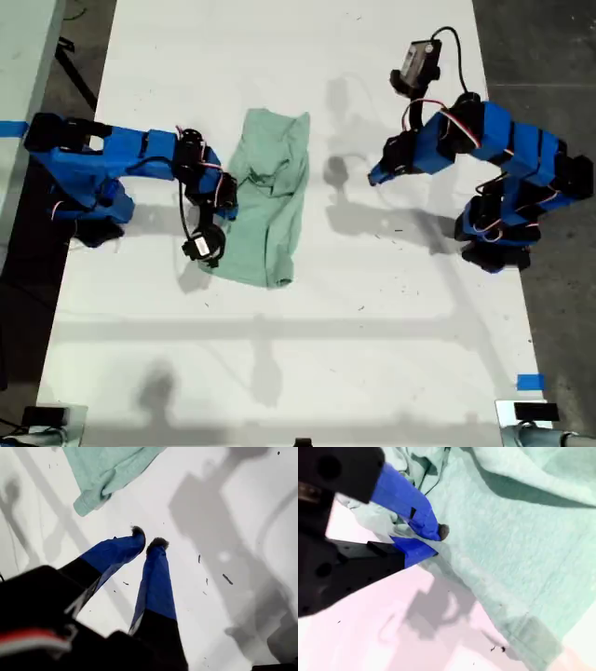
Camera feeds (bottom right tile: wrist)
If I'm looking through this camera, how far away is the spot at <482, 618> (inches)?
It's roughly 5.1 inches from the lens.
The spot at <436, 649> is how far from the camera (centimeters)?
The depth is 14.2 centimeters.
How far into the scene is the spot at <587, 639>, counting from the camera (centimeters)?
Depth: 10.1 centimeters.
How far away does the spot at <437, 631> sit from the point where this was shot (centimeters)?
About 14.4 centimeters from the camera.
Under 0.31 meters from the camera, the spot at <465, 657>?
Yes.
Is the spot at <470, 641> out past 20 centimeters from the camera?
No.
